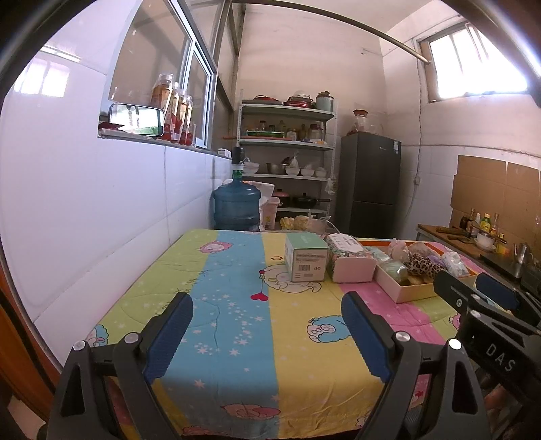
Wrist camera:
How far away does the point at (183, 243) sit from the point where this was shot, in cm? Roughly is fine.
52 cm
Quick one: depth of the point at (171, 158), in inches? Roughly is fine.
20 in
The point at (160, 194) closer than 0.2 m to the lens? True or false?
false
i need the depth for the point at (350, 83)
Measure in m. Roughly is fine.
1.98 m
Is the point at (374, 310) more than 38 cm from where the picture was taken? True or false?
false
